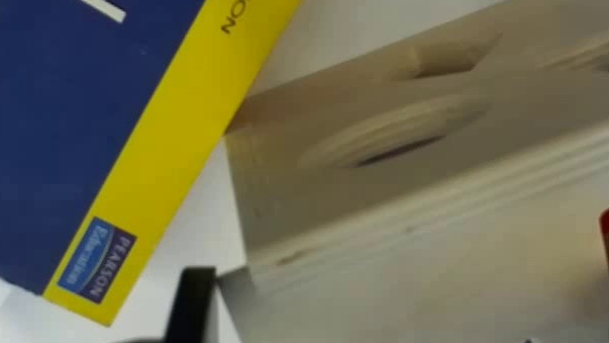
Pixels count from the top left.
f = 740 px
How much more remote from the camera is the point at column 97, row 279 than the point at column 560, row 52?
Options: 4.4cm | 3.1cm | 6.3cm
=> 3.1cm
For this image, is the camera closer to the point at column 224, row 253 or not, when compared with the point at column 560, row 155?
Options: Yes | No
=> No
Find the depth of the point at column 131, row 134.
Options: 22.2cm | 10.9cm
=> 22.2cm
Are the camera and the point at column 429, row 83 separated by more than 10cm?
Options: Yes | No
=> Yes
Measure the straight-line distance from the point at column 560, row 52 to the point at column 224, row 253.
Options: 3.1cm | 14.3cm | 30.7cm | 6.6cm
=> 14.3cm
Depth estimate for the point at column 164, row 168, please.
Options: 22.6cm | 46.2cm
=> 22.6cm
